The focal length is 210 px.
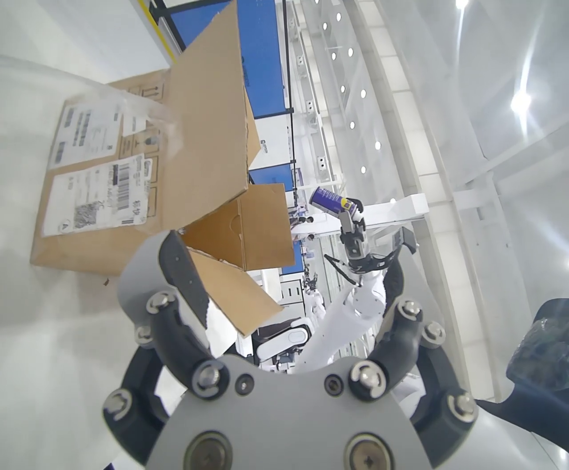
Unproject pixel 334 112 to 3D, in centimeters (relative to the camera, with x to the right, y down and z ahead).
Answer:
(139.6, -384.1, 661.0)

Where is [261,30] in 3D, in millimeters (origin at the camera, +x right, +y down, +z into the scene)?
(-285, -1972, 1952)

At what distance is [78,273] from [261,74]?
9.382 feet

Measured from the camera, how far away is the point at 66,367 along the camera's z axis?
22.9 centimetres

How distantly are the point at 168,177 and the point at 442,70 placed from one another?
564.2 centimetres

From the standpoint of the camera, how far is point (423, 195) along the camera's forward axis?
452.5 cm

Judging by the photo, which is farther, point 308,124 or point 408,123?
point 308,124

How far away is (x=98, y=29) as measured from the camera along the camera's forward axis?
1051mm

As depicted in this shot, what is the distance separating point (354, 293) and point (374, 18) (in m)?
7.241

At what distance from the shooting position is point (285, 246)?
1.655 ft

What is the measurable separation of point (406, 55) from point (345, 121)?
2.306m

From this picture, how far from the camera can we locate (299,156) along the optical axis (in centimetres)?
622.1

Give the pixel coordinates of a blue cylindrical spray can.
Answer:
(327,199)

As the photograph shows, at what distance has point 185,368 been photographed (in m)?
0.063

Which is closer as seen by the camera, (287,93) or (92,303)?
(92,303)

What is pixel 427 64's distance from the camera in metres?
4.065

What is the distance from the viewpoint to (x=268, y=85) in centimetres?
255.4

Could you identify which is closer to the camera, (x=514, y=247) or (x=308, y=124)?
(x=514, y=247)
